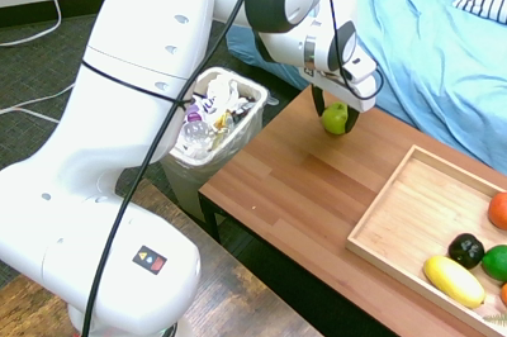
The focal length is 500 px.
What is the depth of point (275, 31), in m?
0.539
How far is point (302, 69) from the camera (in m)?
1.140
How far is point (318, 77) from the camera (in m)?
1.105
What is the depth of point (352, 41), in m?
0.927
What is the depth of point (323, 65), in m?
0.909
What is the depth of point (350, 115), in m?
1.091
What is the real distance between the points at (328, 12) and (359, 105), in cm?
22.5
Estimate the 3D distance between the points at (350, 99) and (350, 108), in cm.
3.3
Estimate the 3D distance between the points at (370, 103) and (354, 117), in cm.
7.9
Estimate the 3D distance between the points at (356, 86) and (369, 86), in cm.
2.9
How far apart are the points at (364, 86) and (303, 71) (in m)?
0.182
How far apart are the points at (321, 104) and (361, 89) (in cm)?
18.1
